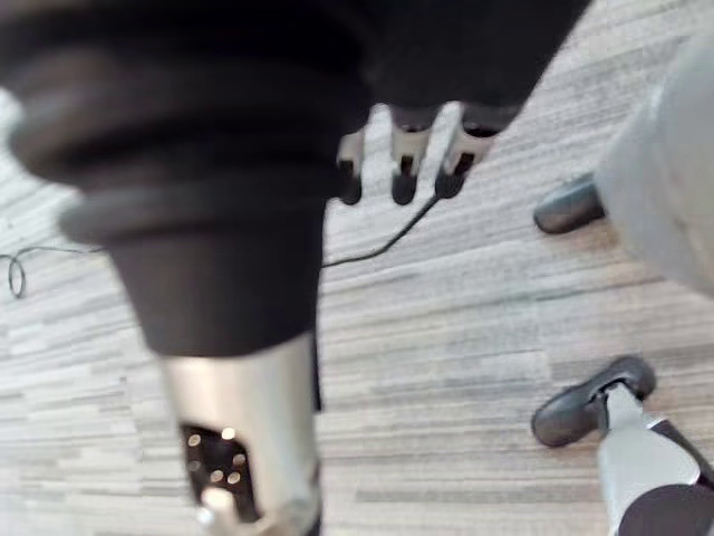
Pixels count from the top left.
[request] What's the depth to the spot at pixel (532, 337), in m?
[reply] about 0.514 metres
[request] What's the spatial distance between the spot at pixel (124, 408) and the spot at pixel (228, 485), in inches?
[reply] about 39.6 inches
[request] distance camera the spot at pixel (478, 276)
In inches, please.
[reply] about 21.2 inches
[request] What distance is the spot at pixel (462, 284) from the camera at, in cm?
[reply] about 54.9 centimetres
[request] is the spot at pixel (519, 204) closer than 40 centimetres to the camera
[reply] no
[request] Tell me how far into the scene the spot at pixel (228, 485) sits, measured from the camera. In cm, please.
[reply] about 7.4 centimetres
